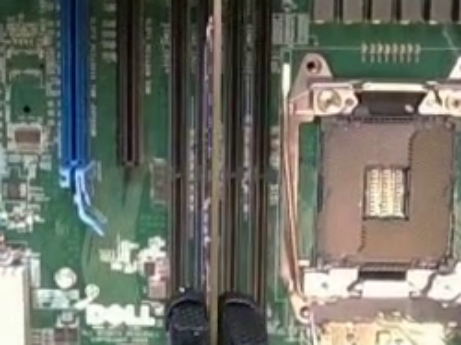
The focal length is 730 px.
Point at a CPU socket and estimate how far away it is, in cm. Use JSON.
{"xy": [382, 190], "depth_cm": 27.1}
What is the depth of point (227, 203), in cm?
27.3
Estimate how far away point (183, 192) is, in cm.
27.4
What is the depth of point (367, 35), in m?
0.267
